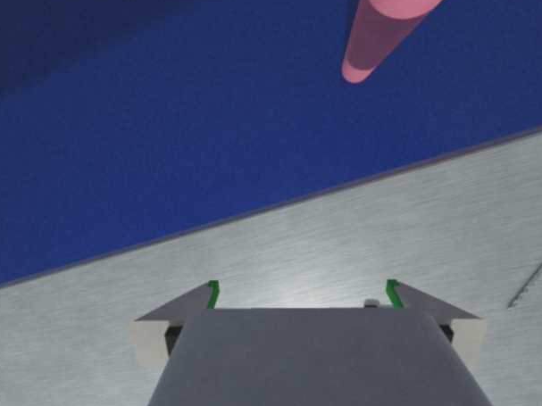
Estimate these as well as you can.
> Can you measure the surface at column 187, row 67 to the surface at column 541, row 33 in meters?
1.093m
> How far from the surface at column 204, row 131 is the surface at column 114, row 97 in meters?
0.360m
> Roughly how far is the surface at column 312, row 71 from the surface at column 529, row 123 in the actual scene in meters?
0.704m
